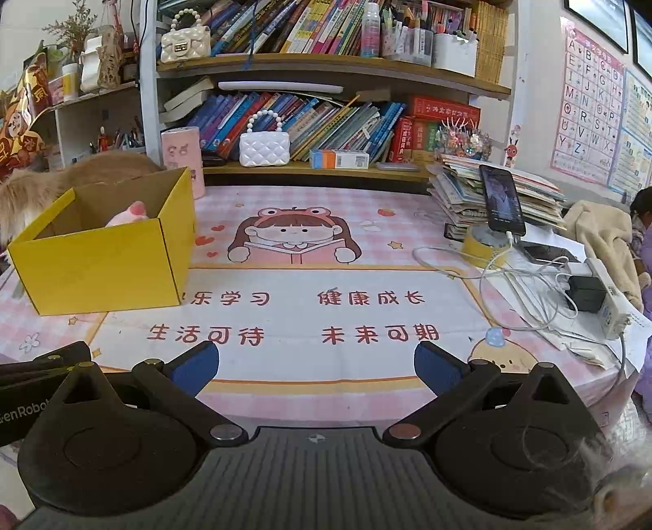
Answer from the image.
Q: Is there a tape roll in this image?
A: Yes.
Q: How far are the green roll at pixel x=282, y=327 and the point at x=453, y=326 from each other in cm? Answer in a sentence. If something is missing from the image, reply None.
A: None
